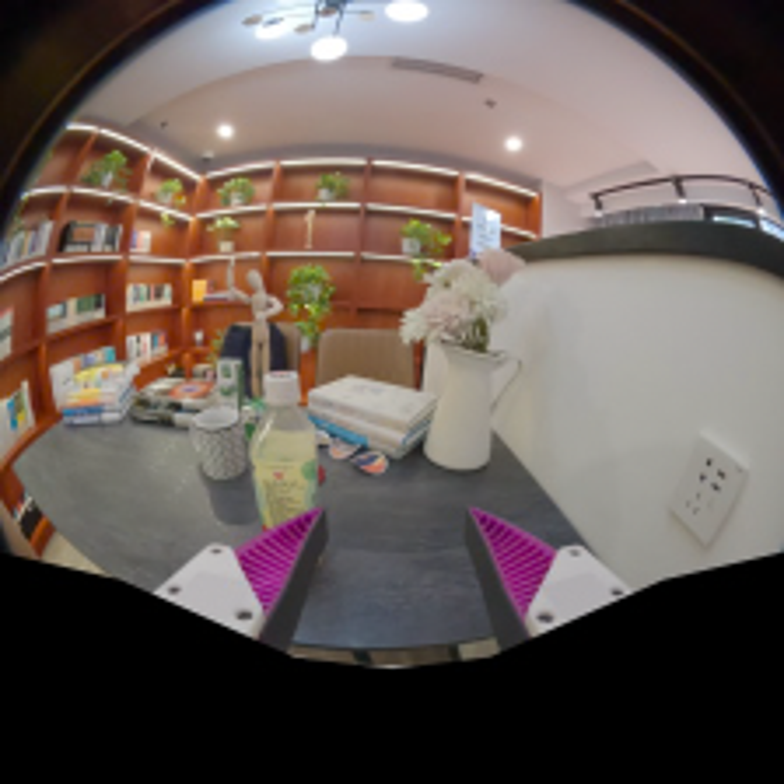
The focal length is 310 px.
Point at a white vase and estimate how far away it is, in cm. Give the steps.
Pixel: (460, 435)
Edges: (454, 465), (474, 351)
Span in pixels = √((474 - 454)² + (465 - 351)²) = 116 px
Actual span ≈ 19.9 cm
Depth = focal length × actual span / span in pixels = 310 × 19.9 / 116 = 53.2 cm
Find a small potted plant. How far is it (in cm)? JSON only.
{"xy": [313, 288], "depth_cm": 235.3}
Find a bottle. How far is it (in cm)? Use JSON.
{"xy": [285, 453], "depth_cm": 23.4}
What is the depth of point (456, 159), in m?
2.118
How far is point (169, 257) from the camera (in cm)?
187.4
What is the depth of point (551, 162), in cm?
179.7
